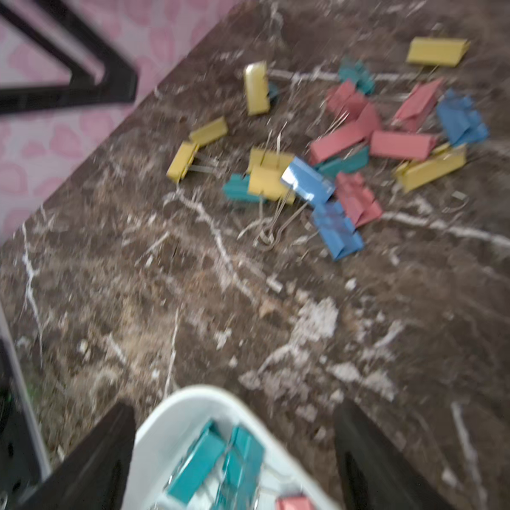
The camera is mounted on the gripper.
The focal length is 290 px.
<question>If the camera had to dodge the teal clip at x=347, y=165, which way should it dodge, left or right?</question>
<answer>left</answer>
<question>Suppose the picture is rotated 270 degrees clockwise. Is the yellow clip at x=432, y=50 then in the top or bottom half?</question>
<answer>top</answer>
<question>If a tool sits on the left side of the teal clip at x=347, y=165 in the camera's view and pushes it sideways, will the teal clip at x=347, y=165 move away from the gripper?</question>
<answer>yes</answer>
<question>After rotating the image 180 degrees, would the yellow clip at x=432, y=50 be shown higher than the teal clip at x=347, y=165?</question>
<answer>no</answer>
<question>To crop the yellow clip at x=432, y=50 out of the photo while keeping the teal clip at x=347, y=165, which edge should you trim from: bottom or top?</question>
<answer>top</answer>
